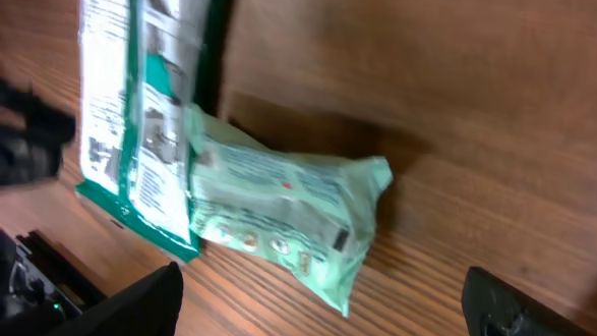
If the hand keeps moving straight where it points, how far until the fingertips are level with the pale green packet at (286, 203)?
0.069 m
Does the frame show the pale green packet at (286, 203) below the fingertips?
No
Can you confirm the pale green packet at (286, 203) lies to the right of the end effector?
No
